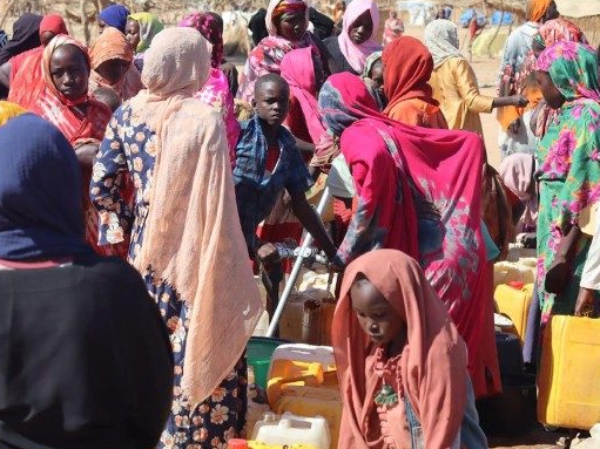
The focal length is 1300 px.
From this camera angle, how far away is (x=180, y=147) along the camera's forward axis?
16.2 ft

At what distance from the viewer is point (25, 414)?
2.76m

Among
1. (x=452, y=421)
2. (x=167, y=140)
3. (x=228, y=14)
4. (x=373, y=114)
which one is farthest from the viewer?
(x=228, y=14)

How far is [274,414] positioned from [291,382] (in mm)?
325

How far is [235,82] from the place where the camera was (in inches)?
392

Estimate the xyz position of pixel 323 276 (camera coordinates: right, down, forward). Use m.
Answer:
(0.15, 0.33, 8.40)

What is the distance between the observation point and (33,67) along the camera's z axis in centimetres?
734

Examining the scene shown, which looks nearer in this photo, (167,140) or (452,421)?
(452,421)

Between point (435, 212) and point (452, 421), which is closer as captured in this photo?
point (452, 421)

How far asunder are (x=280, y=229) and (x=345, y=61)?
284cm

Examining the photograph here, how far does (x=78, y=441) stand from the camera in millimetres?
2829

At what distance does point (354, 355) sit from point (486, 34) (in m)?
31.9

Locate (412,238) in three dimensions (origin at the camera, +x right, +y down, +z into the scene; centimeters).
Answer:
(50, 6, 576)

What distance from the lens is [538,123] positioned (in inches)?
346

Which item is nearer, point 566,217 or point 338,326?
point 338,326

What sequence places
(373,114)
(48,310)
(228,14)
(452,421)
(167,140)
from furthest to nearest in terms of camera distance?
(228,14), (373,114), (167,140), (452,421), (48,310)

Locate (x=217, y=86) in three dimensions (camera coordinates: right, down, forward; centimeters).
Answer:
(-45, -76, 712)

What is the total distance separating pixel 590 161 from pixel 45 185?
367cm

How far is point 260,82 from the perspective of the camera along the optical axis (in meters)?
6.51

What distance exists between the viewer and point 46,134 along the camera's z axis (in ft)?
9.29

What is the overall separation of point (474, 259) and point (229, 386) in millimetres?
1355

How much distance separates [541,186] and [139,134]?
2143mm

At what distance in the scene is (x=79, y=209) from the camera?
291 cm
